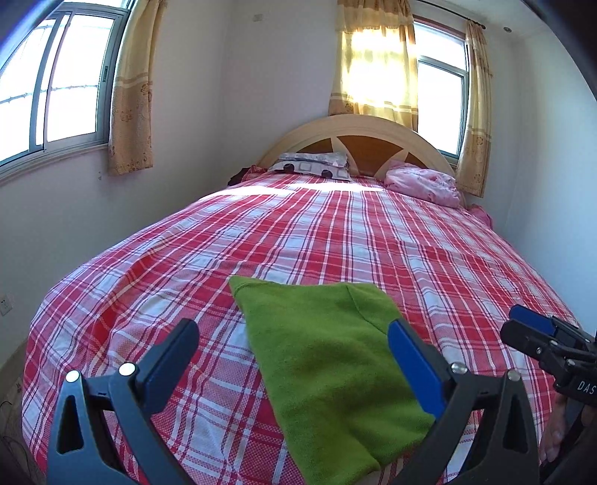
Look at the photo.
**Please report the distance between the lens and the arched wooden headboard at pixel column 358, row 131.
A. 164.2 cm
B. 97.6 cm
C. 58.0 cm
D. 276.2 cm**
A

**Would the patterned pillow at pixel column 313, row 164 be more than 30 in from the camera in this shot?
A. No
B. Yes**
B

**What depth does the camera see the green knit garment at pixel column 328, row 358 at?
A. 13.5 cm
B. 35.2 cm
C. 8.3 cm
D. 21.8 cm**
D

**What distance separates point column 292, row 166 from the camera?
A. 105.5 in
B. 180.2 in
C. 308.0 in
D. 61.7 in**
D

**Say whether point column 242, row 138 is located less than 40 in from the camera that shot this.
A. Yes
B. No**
B

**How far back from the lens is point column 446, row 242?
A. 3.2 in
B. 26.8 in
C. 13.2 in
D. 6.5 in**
B

